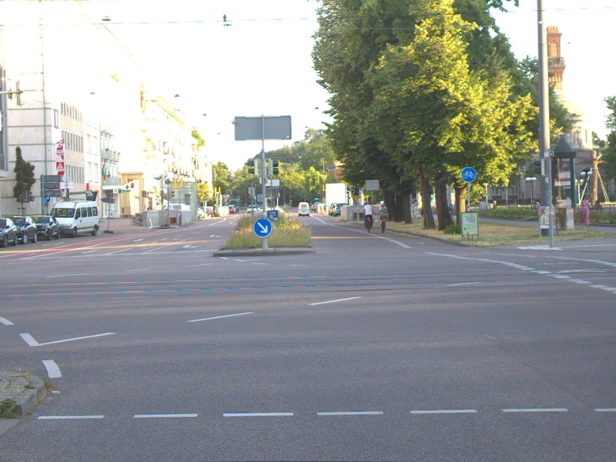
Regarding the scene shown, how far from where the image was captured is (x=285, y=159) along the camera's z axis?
46165 mm

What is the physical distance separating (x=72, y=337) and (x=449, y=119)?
1708 inches

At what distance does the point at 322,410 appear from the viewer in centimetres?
1031

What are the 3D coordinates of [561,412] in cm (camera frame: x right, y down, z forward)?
(195, 139, 1018)

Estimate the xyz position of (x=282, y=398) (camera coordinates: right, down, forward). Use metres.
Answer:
(-0.22, 1.37, 10.87)

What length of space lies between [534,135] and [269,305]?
4210 cm

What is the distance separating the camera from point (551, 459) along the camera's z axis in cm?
834

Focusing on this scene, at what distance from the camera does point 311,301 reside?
2042 centimetres

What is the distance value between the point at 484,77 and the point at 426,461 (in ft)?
168

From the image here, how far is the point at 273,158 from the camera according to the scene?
46.2 meters

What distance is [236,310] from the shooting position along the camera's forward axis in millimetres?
19134

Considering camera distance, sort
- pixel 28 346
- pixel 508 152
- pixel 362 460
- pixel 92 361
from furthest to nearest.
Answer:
pixel 508 152 → pixel 28 346 → pixel 92 361 → pixel 362 460

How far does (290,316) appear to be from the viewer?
18152 millimetres

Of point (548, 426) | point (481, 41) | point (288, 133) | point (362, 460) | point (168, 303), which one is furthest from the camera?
point (481, 41)

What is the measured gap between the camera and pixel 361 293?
21.9 meters

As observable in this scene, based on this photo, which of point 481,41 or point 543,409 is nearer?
point 543,409

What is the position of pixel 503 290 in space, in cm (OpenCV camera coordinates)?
(323, 98, 2184)

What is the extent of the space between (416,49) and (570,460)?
52.2m

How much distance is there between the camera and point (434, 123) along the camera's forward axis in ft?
196

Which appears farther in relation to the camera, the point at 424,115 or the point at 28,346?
the point at 424,115

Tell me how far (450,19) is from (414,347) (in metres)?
46.3

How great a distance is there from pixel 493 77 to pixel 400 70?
4.70 metres

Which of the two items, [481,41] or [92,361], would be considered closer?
[92,361]
